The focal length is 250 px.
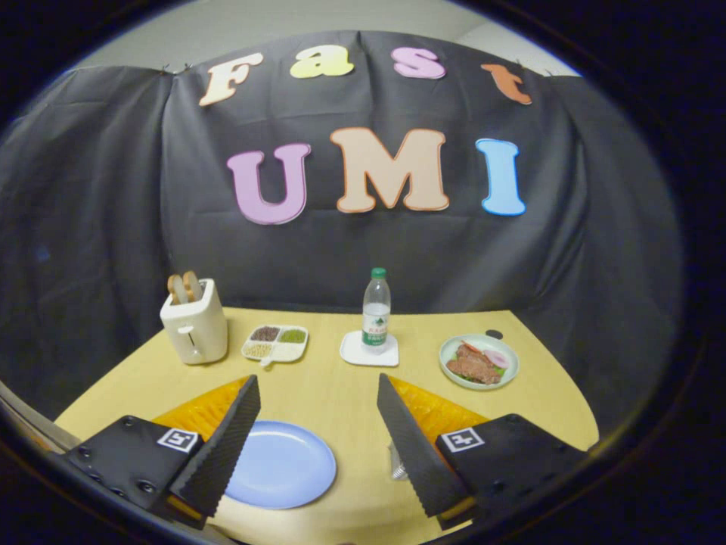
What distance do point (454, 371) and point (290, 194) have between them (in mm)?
698

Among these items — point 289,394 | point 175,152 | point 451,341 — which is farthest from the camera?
point 175,152

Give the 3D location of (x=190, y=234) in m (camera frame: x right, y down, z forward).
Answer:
(-0.621, -0.170, 0.734)

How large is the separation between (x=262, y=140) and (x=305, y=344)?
70.6cm

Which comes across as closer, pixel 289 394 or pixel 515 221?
pixel 289 394

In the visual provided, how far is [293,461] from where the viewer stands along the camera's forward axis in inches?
10.05

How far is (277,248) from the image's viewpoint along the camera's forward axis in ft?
2.502

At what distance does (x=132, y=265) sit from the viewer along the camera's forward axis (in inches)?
23.60

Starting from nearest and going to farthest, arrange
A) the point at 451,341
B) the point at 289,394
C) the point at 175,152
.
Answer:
1. the point at 289,394
2. the point at 451,341
3. the point at 175,152

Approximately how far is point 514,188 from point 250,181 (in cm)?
85.9

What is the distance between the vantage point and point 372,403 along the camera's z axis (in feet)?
1.337

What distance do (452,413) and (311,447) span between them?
326 mm

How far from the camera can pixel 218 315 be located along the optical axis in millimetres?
533

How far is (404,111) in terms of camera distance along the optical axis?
598 mm

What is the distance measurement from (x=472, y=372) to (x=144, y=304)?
1.080 metres

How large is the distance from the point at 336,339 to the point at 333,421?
0.281m

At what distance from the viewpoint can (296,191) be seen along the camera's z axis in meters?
0.696

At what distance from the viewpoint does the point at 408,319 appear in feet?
2.384

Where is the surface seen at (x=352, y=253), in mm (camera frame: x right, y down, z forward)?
(-31, -66, 769)

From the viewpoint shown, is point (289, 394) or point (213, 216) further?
point (213, 216)

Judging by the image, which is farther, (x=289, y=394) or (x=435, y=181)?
(x=435, y=181)

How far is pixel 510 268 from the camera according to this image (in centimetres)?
75.0

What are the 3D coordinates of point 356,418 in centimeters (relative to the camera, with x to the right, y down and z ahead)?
(-0.1, 29.5, 36.9)
